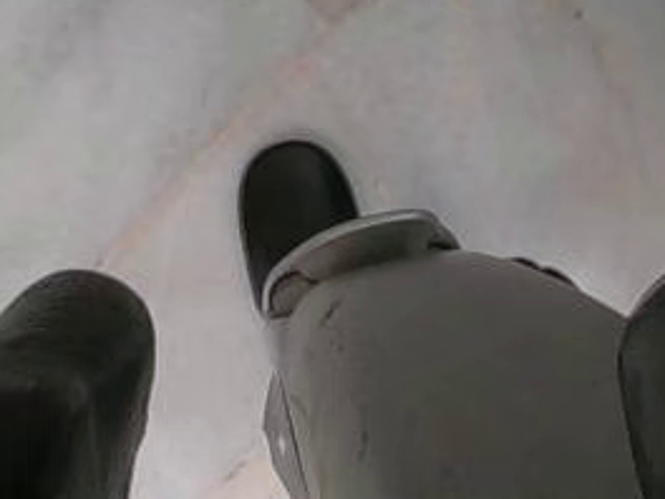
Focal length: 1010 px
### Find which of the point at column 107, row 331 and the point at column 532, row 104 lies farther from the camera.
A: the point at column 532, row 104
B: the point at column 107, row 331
A

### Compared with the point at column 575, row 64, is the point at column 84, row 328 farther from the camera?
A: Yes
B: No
B

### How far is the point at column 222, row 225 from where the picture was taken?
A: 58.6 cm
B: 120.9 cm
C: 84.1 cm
A

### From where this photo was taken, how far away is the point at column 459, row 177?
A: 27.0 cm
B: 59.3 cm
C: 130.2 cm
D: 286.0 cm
B

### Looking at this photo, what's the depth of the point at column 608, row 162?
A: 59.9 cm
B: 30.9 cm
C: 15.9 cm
A

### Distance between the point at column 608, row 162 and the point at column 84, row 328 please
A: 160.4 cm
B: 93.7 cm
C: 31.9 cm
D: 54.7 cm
D

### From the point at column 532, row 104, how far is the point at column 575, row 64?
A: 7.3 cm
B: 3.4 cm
B

